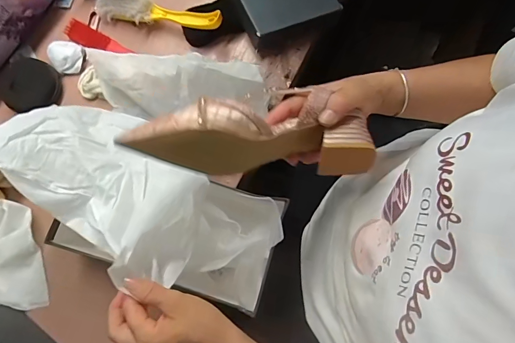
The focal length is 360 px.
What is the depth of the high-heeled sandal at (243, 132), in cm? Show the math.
Edges: (116, 139), (372, 139)
Real size ≈ 25.0 cm
Size in the image = 372 - 116 = 256 px
Distance from the camera = focal length · real size / size in the image = 360 · 25.0 / 256 = 35.2 cm
